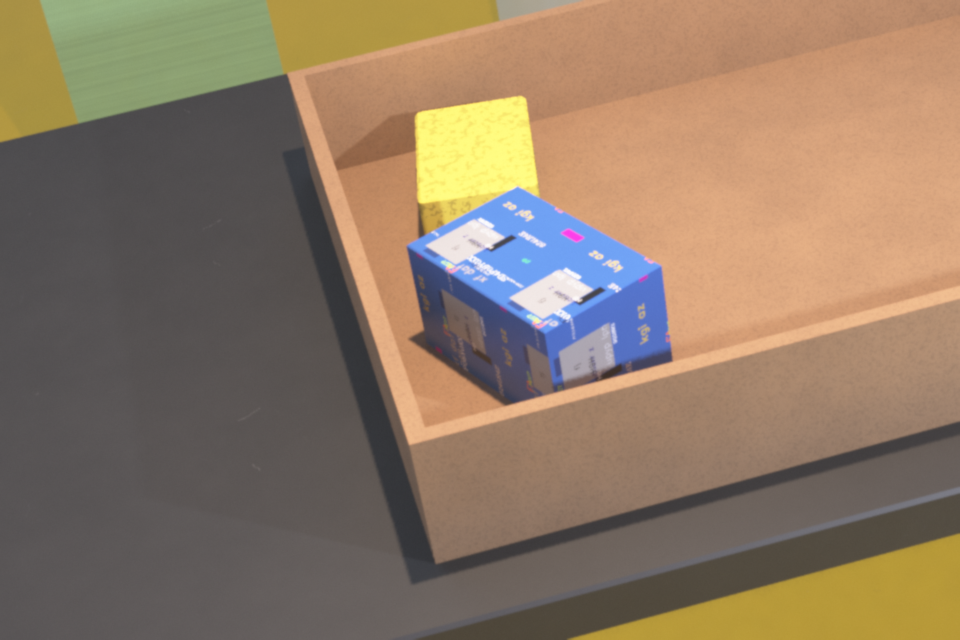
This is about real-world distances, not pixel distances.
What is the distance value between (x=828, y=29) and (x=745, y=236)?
22.9 centimetres

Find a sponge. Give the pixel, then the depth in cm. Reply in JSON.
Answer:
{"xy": [472, 157], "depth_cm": 115.4}

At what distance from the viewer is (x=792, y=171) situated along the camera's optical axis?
1.16 m

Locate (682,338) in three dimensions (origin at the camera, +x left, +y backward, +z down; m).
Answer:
(-0.110, -1.042, 0.010)

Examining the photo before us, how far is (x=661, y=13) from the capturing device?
48.76 inches

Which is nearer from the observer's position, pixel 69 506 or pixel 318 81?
pixel 69 506

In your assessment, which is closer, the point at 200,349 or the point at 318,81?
the point at 200,349

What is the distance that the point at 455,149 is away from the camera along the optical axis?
1.17 meters

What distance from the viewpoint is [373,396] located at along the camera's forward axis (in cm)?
104.7

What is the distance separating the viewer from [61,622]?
936 mm

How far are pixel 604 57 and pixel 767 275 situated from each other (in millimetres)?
237

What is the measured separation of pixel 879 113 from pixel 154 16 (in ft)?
4.30

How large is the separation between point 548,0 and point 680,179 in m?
1.26

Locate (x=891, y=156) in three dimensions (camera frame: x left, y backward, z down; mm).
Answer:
(-249, -1159, -99)

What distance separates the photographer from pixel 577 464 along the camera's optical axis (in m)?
0.92

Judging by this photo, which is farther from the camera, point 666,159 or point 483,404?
point 666,159

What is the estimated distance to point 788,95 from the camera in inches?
48.71

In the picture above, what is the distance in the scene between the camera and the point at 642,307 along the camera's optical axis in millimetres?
987
